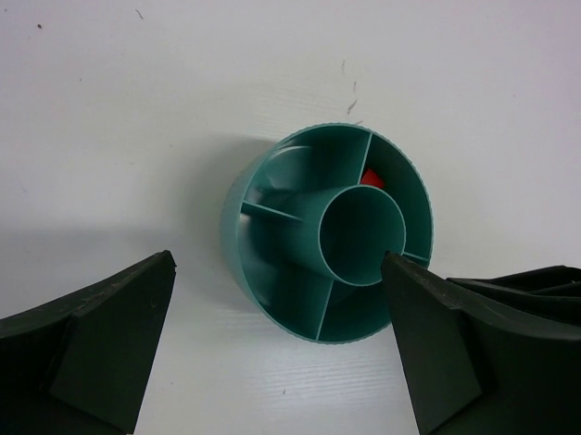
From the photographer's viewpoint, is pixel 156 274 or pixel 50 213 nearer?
pixel 156 274

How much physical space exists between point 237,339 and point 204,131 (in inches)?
7.05

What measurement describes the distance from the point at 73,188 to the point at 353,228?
21.4 centimetres

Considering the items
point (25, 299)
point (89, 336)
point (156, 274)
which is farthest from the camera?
point (25, 299)

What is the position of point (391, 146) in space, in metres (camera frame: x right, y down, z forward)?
(0.071, -0.050, 0.256)

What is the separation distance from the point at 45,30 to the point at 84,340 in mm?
276

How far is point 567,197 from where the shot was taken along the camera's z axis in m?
0.453

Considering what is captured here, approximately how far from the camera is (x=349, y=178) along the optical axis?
0.255 m

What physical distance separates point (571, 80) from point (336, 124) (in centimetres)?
40.7

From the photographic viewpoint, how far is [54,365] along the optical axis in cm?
7.7

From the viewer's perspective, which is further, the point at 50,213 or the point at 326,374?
the point at 326,374

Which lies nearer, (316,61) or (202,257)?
(202,257)

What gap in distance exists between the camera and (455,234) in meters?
0.393

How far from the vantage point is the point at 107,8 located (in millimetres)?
277

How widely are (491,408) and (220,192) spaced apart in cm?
26.3

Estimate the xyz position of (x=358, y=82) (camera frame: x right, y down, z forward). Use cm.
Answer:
(6.6, -13.1, 35.1)

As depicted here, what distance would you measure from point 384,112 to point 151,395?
12.99 inches

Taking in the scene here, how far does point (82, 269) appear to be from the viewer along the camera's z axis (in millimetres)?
273

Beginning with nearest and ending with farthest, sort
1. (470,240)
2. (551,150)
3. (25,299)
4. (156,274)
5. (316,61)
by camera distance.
(156,274)
(25,299)
(316,61)
(470,240)
(551,150)

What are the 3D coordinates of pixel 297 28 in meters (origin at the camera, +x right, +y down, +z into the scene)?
(0.007, -0.174, 0.330)

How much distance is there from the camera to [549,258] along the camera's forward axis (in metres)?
0.442

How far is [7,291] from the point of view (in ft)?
0.846

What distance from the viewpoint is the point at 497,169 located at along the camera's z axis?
413 millimetres
